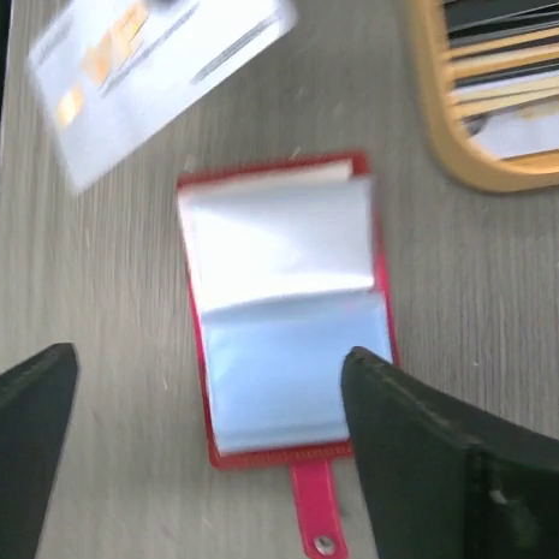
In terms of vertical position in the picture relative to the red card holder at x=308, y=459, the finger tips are further up.
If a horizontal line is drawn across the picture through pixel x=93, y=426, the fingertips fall above it.
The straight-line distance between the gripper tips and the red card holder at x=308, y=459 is 6 inches.
